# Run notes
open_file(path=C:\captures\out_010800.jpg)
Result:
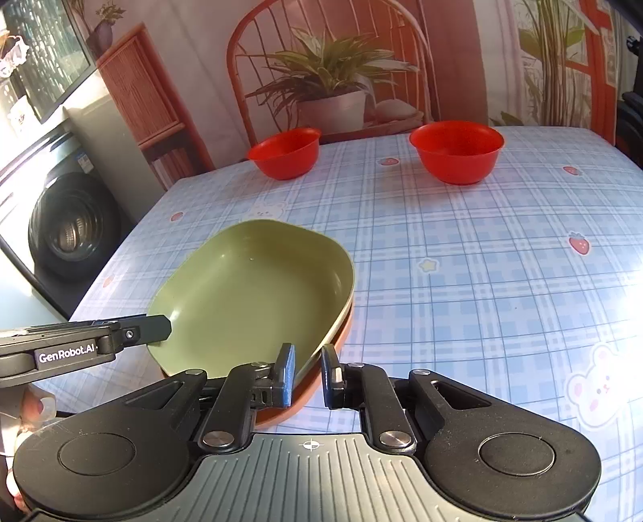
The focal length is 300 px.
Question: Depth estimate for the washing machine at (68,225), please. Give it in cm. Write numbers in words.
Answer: One hundred two centimetres.

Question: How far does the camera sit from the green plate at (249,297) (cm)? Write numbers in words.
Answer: Twenty-three centimetres.

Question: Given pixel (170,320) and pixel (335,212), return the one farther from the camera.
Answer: Pixel (335,212).

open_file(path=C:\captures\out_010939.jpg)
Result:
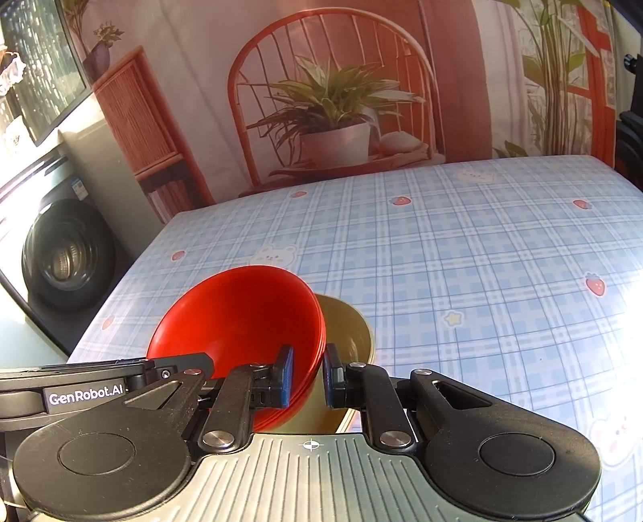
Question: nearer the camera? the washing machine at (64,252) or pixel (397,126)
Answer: Pixel (397,126).

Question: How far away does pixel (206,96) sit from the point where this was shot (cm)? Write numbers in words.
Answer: Fifty-two centimetres.

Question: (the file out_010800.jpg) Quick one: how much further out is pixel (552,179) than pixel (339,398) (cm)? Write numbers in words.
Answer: Eighteen centimetres.

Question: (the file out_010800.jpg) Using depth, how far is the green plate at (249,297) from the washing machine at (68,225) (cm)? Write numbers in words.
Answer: One hundred thirty-five centimetres.

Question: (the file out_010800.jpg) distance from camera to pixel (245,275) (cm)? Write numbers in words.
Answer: Twenty-four centimetres.

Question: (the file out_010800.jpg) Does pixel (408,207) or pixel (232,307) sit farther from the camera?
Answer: Pixel (408,207).

